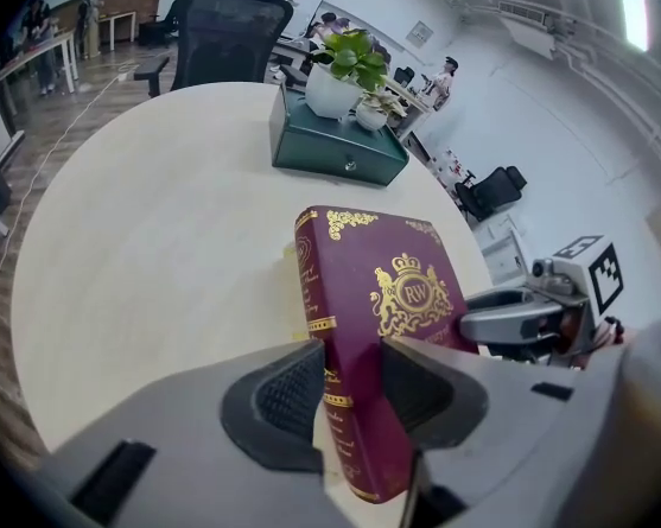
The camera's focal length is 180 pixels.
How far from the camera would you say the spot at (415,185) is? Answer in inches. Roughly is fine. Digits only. 18
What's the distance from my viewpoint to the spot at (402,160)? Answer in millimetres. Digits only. 302
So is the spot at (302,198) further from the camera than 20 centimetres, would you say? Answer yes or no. yes
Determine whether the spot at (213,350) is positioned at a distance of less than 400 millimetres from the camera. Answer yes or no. yes
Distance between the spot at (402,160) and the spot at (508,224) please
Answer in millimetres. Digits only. 2260
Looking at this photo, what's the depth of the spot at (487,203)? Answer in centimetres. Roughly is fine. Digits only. 178
